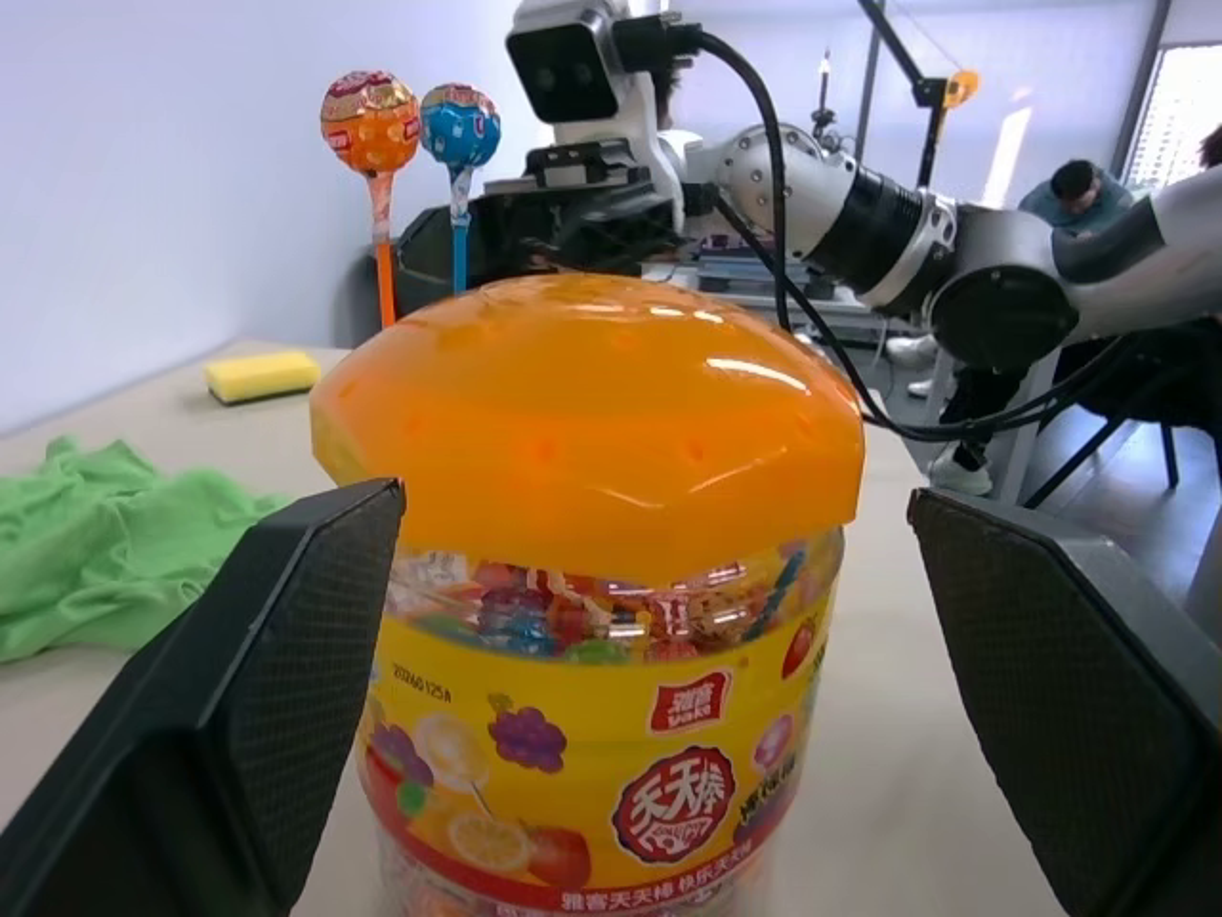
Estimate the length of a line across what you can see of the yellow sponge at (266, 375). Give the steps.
Real size ≈ 10.4 cm
Edge pixels: (209, 385), (320, 366)
Apparent size = sqrt((320 - 209)^2 + (385 - 366)^2) = 113 px
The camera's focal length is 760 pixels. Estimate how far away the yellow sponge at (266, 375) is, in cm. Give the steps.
Distance from the camera = focal length * real size / apparent size = 760 * 10.4 / 113 = 69.9 cm
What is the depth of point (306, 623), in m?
0.070
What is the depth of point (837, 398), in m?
0.167
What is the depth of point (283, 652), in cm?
6.6
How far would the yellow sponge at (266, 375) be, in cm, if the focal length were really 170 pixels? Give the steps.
Distance from the camera = focal length * real size / apparent size = 170 * 10.4 / 113 = 15.6 cm
